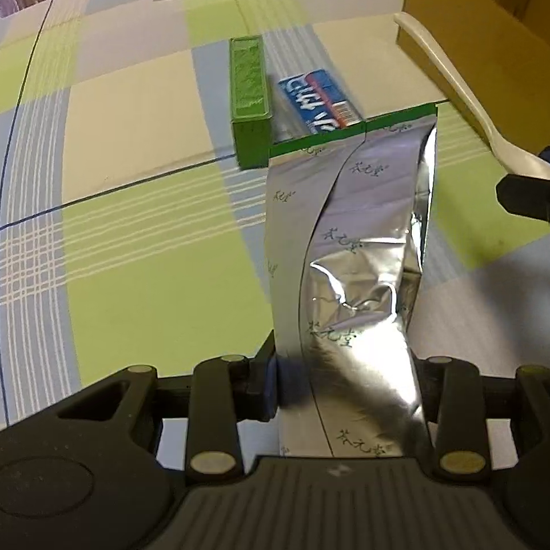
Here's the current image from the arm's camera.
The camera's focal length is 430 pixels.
Query: Estimate depth: the checked tablecloth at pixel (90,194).
Result: About 0.326 metres.
Query: I want the one farther from the camera, the blue pack or the silver foil bag.
Result: The blue pack.
Query: What's the depth to the green box?
Result: About 0.315 metres.
Query: Test: the green box width greater than 0.014 metres? Answer yes or no.
Result: Yes.
